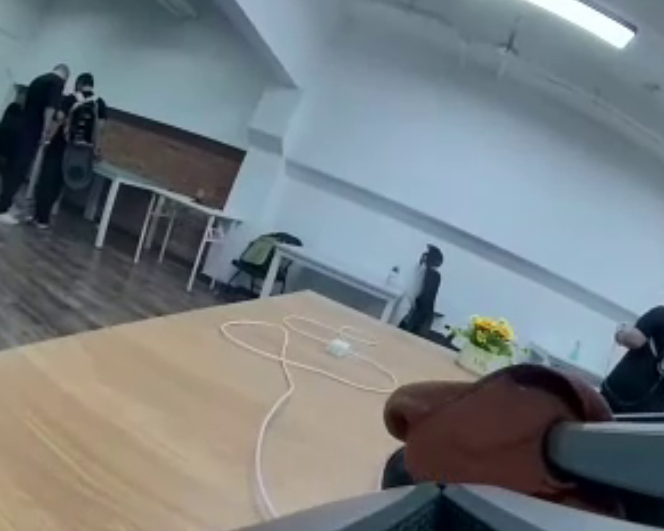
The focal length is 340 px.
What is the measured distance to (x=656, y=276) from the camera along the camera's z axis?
2469mm

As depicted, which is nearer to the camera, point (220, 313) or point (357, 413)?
point (357, 413)

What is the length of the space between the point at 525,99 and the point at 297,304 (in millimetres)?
3218

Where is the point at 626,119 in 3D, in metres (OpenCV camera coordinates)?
(2.514, -1.469, 2.320)

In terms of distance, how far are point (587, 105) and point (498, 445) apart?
3.69 m

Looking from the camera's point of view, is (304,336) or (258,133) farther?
(258,133)

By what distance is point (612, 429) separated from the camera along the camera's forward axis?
109 mm

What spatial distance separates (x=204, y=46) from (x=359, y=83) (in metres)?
1.97

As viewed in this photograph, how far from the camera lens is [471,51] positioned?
113.46 inches

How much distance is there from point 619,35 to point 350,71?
245.2 centimetres

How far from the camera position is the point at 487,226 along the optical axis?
2.98m

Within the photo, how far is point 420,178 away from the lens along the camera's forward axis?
3155 millimetres

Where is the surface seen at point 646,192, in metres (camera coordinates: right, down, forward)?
(3.028, -0.879, 2.521)

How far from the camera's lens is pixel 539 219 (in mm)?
2832

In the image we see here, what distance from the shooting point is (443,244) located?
123.58 inches

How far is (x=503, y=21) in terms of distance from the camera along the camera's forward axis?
248.7 centimetres

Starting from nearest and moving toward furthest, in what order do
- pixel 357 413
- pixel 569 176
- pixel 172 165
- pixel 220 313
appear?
pixel 357 413 → pixel 220 313 → pixel 569 176 → pixel 172 165

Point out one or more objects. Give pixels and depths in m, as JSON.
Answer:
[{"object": "cloth", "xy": [496, 420], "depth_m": 0.146}]
